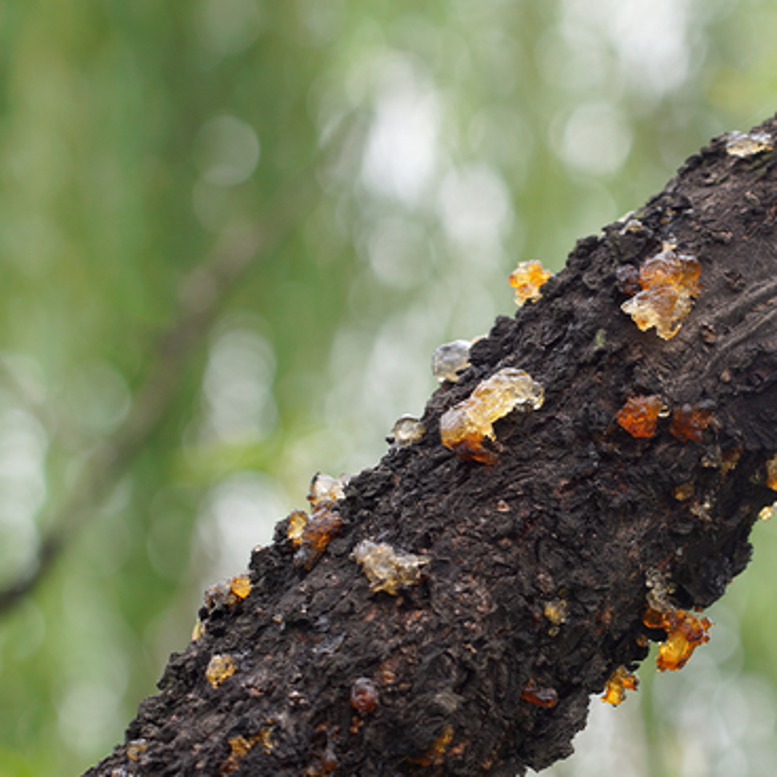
estimated width of the golden resin lump located at (486, 412) = 1.7cm
nearer item, the thin twig located at (140, 417) vs the golden resin lump located at (486, 412) = the golden resin lump
the golden resin lump located at (486, 412) max extent = 2.6cm
